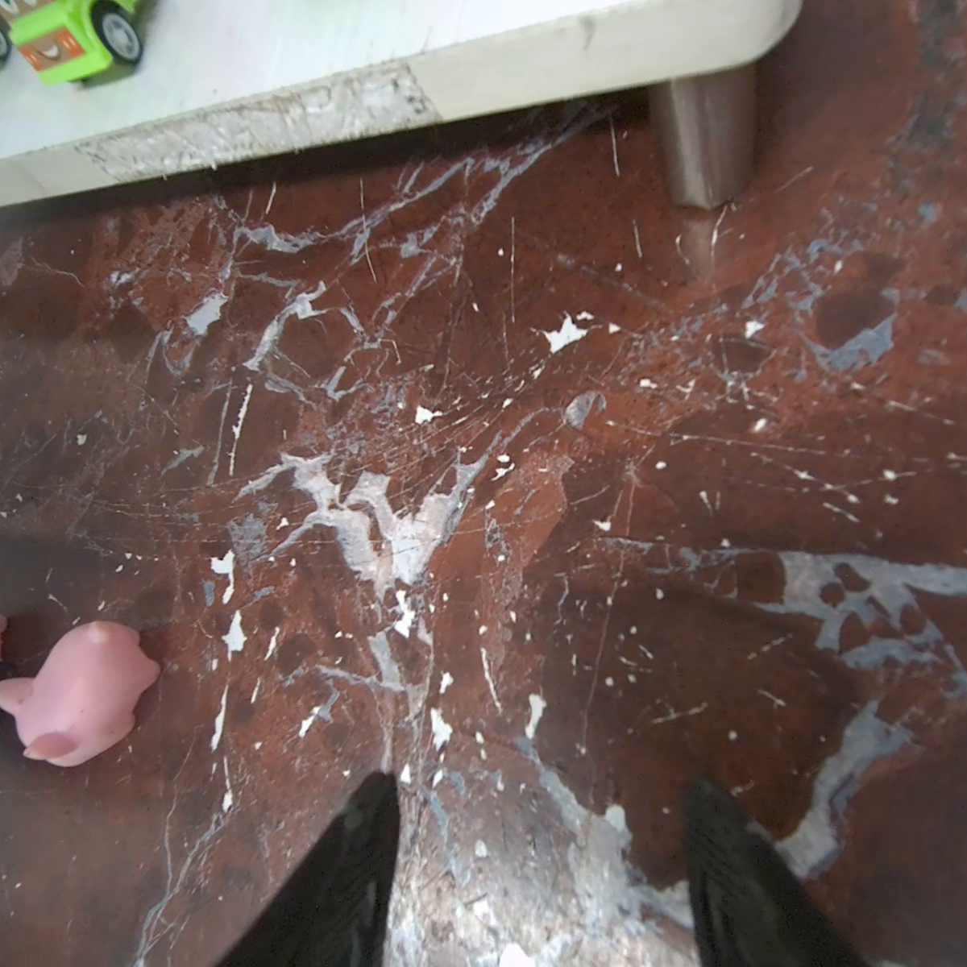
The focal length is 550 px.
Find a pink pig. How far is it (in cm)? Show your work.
Pixel: (72, 707)
Edges: (52, 650), (115, 743)
Apparent size = sqrt((115 - 52)^2 + (743 - 650)^2) = 112 px
True size: about 3.5 cm
Distance from the camera = focal length * true size / apparent size = 550 * 3.5 / 112 = 17.2 cm
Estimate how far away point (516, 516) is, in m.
0.15
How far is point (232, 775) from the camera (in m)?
0.17
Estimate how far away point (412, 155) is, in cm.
19.8
